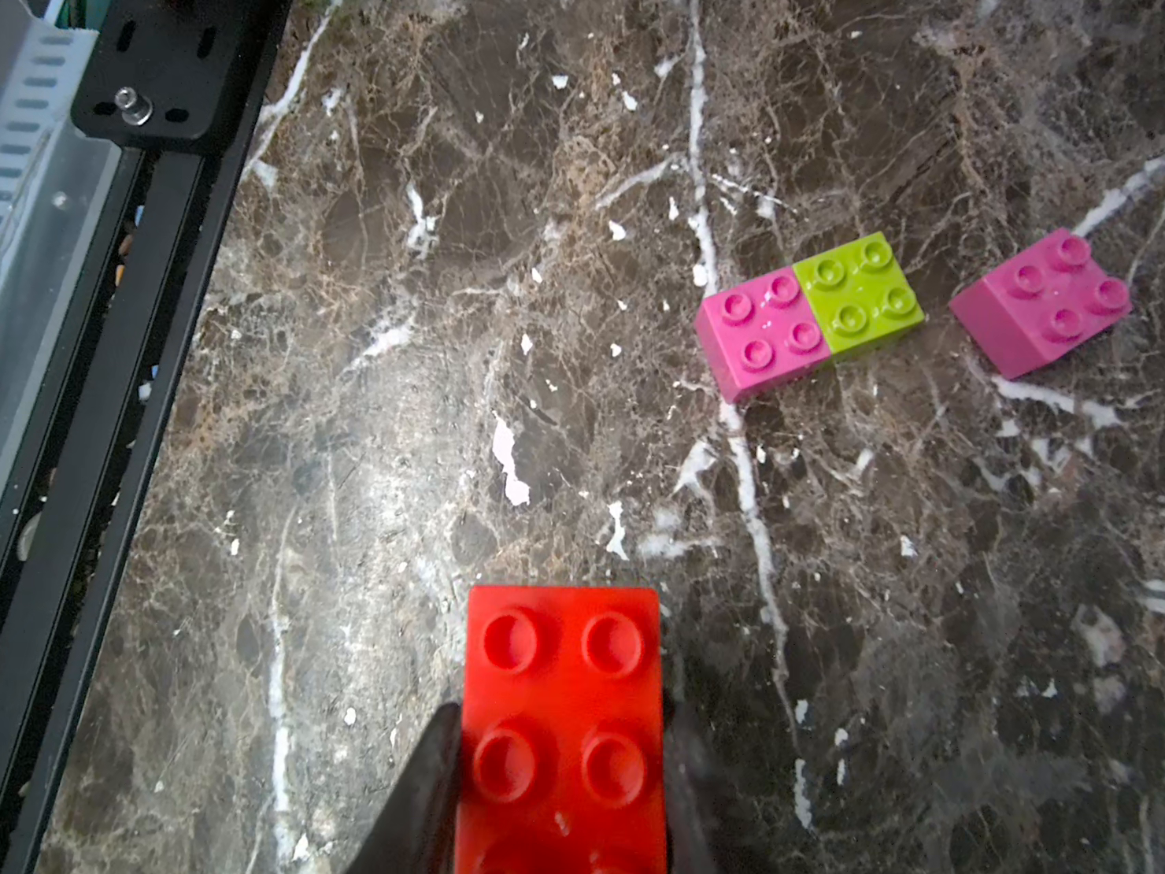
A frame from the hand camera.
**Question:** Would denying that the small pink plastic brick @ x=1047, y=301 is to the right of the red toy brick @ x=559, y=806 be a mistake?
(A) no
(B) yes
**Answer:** B

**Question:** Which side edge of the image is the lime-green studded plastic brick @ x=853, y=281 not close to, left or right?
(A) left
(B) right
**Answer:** A

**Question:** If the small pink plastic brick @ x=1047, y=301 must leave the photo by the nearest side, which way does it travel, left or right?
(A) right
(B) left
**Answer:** A

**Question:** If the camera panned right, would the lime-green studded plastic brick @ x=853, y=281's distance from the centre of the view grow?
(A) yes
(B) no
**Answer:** B

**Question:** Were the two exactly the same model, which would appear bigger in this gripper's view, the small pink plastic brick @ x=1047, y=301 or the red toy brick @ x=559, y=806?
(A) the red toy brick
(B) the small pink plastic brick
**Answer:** A

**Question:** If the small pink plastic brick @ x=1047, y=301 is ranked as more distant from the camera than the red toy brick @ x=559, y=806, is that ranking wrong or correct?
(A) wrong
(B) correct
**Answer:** B

